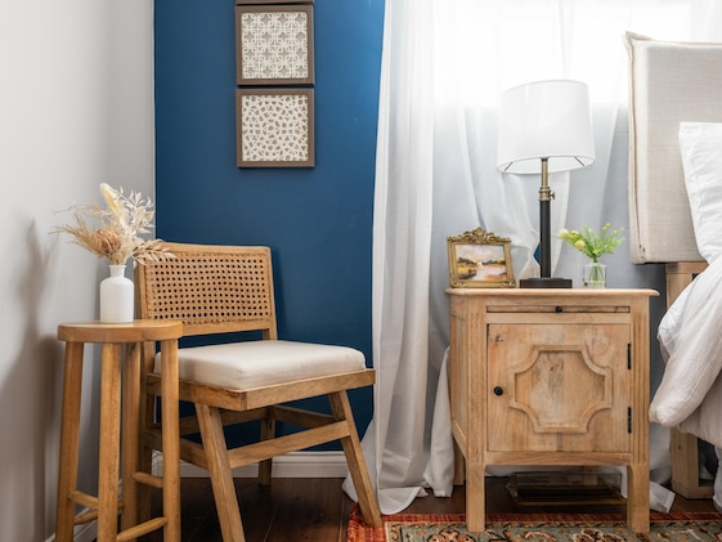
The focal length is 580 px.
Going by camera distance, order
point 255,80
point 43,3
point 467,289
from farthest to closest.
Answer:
point 255,80
point 467,289
point 43,3

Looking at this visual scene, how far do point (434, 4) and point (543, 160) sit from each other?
0.70 meters

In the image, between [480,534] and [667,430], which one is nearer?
[480,534]

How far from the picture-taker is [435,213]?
2.03 meters

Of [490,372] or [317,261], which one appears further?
[317,261]

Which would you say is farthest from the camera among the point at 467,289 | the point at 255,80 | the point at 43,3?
the point at 255,80

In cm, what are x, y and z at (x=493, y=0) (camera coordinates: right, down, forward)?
(47, -95, 203)

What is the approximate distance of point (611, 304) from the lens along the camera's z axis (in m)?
1.57

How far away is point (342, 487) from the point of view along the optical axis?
6.17 ft

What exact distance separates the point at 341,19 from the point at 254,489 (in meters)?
1.67

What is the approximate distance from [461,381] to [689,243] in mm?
870

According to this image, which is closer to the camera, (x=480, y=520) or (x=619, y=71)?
(x=480, y=520)

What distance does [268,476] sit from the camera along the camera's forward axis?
195 centimetres

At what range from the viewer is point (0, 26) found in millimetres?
1230

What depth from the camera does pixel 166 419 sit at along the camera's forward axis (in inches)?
53.4

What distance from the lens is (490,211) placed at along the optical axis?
2.02 metres

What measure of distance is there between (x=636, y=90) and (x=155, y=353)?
176 centimetres

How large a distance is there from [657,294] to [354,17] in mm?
1376

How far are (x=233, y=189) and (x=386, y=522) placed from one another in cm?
122

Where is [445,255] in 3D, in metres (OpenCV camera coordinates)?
(0.30, -0.05, 2.03)

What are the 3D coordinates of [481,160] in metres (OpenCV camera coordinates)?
(0.43, -0.39, 2.03)

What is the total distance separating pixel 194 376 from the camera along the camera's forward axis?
146cm

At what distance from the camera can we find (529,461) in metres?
1.57
